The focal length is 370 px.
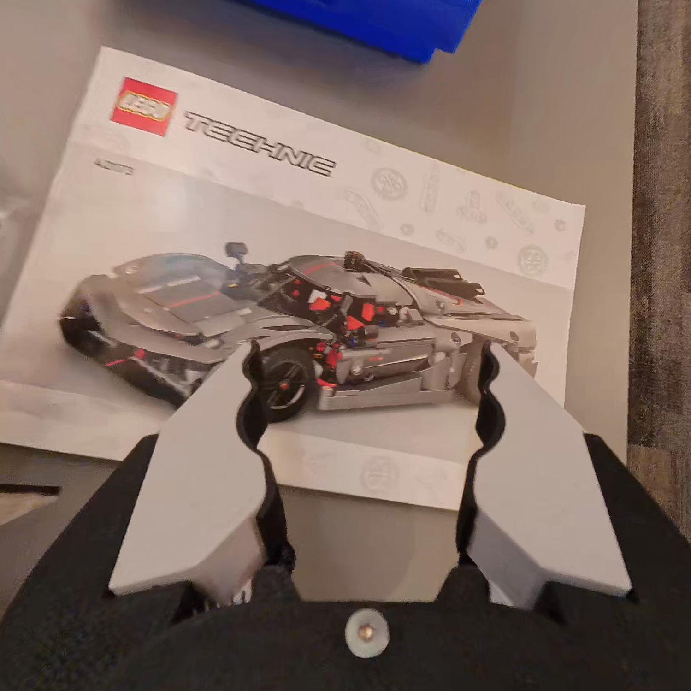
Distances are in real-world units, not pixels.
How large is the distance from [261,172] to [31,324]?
127 mm

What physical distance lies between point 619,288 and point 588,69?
158mm

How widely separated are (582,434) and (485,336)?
12.7 centimetres

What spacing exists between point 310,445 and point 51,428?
0.358ft

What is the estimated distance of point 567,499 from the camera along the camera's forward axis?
67mm

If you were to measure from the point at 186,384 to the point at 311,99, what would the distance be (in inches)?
6.75

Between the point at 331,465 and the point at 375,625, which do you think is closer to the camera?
the point at 375,625

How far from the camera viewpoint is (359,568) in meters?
0.17

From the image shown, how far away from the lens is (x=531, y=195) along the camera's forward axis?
232 mm

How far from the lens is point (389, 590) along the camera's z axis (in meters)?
0.17

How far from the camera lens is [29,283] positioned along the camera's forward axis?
17.8cm

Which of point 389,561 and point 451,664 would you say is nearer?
point 451,664

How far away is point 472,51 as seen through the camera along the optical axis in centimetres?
24.9

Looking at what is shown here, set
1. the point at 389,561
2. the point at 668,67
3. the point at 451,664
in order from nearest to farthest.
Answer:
the point at 451,664
the point at 389,561
the point at 668,67

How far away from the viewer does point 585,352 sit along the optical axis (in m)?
0.21

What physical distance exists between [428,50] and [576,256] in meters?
0.15

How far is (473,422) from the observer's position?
0.19 m

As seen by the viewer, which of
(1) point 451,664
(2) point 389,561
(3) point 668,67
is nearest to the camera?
(1) point 451,664

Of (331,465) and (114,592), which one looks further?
(331,465)

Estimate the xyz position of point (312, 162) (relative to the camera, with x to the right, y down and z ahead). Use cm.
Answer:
(-1.6, -9.7, 21.2)

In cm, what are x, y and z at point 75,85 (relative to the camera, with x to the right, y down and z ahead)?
(-13.1, -12.5, 20.4)

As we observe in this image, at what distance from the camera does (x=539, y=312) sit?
214mm

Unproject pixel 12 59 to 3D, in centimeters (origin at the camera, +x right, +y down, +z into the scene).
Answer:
(-15.7, -13.4, 20.2)
